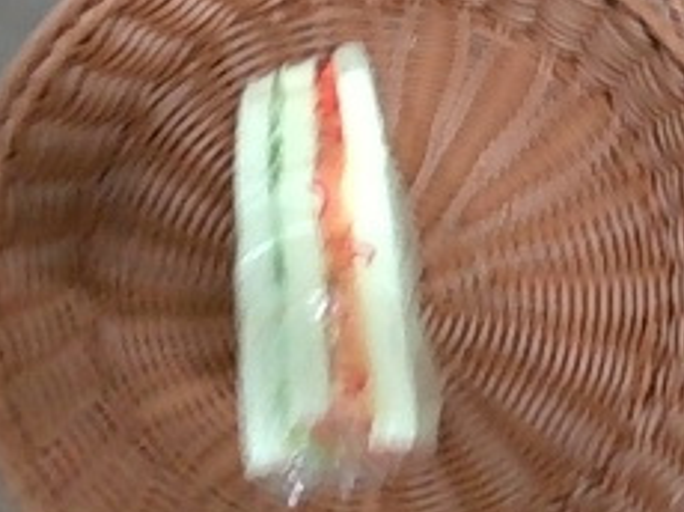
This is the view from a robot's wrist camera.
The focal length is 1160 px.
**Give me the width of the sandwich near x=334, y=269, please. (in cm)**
5.7

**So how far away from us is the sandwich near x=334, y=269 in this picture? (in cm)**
35.5

